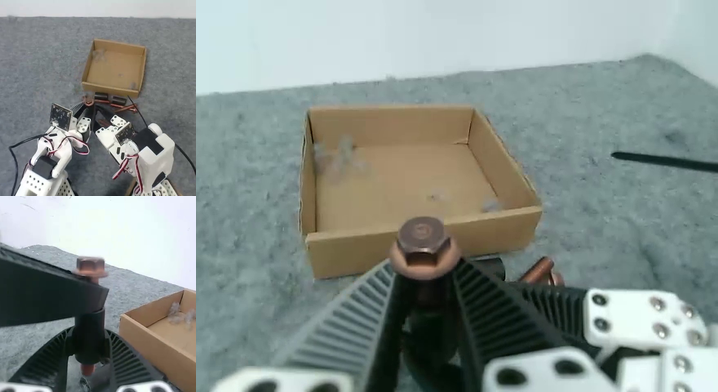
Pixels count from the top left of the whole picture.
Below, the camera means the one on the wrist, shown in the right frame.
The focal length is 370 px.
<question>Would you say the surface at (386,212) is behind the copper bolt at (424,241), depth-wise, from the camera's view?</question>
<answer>yes</answer>
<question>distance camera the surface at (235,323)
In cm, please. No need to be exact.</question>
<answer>21 centimeters</answer>
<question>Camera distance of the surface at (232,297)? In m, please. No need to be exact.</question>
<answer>0.23 meters</answer>
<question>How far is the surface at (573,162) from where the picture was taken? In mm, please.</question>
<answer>397 millimeters</answer>
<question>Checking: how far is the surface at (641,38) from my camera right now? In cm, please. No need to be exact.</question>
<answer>66 centimeters</answer>
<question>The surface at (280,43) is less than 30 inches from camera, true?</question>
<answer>yes</answer>
